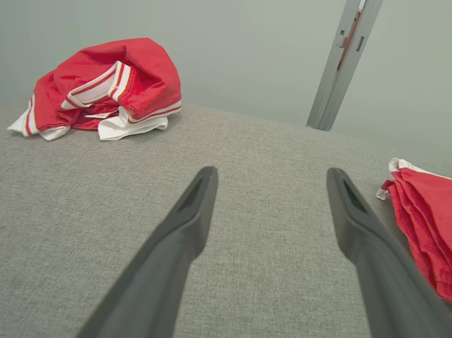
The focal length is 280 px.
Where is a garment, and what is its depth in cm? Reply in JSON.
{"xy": [108, 92], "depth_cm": 31.6}
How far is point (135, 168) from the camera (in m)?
0.280
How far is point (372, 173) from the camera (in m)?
0.367
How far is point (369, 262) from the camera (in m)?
0.070
